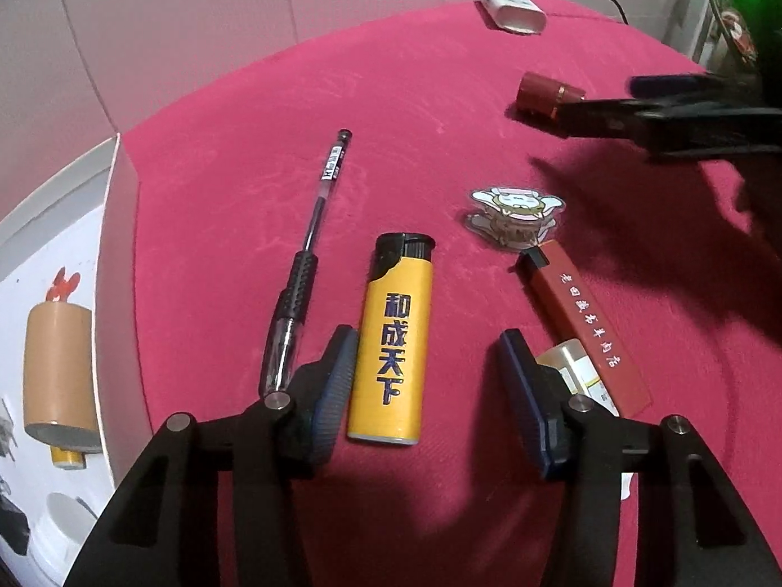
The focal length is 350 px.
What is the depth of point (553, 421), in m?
0.07
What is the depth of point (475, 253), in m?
0.15
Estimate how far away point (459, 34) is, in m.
0.29
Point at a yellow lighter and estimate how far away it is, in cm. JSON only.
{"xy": [389, 380], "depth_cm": 10.5}
